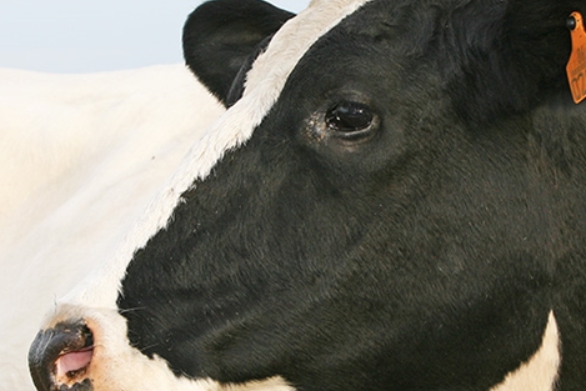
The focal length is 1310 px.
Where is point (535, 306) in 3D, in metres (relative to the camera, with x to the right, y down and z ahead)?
(0.51, 0.24, 2.77)

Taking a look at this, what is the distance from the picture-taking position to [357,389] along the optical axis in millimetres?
2771

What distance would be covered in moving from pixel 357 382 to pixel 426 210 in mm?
392

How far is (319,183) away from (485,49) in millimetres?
458

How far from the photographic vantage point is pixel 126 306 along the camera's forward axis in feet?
8.75

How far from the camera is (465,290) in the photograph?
272 cm

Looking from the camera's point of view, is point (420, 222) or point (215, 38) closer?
point (420, 222)

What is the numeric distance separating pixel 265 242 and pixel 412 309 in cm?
34

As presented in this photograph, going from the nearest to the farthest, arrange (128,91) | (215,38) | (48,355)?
(48,355) → (215,38) → (128,91)

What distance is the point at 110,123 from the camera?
205 inches

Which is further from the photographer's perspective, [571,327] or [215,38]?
[215,38]

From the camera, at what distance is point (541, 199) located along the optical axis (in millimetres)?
2771

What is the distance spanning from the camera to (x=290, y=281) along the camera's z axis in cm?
268

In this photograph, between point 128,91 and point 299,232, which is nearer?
point 299,232

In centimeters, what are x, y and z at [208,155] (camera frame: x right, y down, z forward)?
(-18, -8, 276)

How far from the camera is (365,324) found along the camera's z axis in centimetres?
271

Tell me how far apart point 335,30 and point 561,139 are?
21.4 inches

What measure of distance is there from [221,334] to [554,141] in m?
0.82

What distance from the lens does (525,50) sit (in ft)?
8.92

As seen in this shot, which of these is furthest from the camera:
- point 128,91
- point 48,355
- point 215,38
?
point 128,91

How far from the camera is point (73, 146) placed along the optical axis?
17.2ft

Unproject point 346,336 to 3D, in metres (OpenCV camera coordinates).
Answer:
(0.11, 0.29, 2.71)

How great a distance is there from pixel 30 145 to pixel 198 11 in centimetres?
173
